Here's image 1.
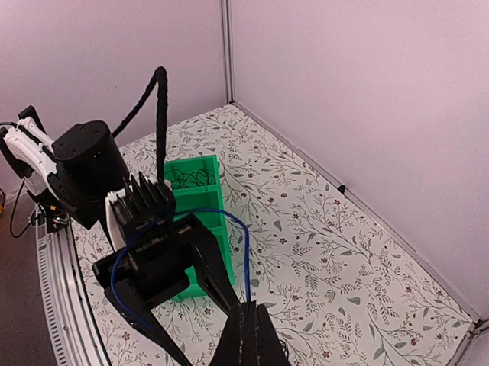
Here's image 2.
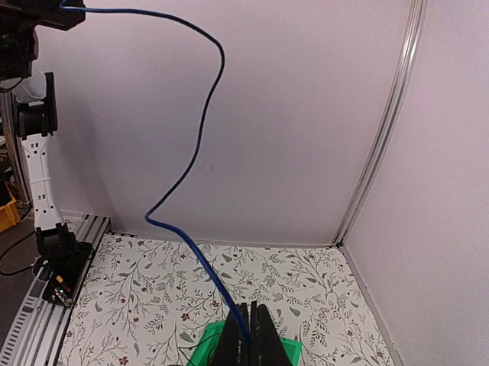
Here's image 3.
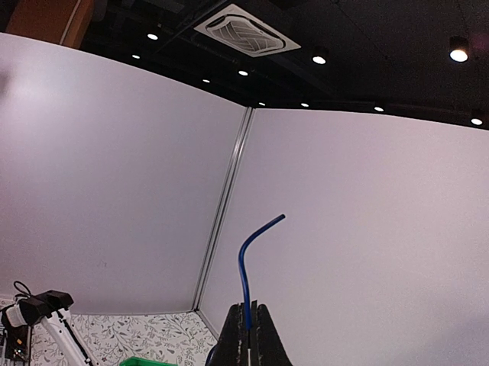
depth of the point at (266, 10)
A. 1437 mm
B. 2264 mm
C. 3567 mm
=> B. 2264 mm
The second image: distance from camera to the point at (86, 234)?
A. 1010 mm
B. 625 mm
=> B. 625 mm
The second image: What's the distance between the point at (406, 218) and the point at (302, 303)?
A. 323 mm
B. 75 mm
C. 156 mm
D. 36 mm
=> A. 323 mm
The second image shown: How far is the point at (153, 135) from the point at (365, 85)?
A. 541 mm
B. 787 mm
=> A. 541 mm
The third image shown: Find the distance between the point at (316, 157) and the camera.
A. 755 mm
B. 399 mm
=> A. 755 mm
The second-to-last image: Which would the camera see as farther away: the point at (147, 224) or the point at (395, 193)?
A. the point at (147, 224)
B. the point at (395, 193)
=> A. the point at (147, 224)
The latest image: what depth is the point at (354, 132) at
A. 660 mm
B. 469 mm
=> A. 660 mm
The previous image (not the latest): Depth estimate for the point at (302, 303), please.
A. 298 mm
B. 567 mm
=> B. 567 mm
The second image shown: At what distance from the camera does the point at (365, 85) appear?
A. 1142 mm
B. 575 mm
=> B. 575 mm
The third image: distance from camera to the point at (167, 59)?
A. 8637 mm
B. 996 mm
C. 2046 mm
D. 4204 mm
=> D. 4204 mm
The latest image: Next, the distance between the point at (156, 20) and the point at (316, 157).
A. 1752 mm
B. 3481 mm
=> B. 3481 mm
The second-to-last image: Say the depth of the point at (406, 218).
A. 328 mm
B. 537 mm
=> B. 537 mm
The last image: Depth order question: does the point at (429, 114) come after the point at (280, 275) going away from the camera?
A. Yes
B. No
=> A. Yes
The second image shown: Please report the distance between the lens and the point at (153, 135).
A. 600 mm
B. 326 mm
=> A. 600 mm
